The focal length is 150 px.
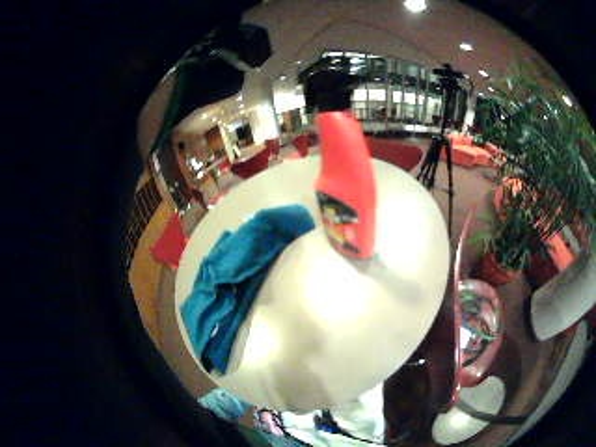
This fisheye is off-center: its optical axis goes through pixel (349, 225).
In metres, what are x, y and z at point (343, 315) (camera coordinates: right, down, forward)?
(-0.008, 0.132, 0.198)

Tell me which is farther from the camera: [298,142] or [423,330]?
[298,142]

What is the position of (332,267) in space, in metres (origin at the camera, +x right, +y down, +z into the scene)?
(-0.030, 0.073, 0.259)

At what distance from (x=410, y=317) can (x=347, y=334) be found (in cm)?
9.4

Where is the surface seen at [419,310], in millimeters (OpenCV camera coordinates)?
(105, 126, 189)

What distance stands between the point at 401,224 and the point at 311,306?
23.7 centimetres

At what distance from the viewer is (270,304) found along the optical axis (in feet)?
0.701

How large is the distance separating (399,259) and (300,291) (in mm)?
178

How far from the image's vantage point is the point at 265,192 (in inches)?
20.51

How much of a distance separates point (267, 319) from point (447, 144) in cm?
87.6

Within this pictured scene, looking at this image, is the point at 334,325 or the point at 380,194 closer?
the point at 334,325

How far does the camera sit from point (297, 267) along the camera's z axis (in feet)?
0.869

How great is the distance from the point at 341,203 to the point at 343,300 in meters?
0.144

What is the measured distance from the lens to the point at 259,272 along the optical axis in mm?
245

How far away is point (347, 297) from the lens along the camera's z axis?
21.9 centimetres

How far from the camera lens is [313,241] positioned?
308 mm

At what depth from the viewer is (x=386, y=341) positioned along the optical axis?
165 millimetres

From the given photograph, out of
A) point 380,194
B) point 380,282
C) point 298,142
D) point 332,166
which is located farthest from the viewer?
point 298,142

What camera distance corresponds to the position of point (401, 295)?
0.692ft

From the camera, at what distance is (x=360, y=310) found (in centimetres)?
20.2

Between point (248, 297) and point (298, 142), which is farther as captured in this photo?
point (298, 142)

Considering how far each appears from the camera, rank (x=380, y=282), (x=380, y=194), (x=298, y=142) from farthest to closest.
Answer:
(x=298, y=142) > (x=380, y=194) > (x=380, y=282)

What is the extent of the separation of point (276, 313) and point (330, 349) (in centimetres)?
10.4
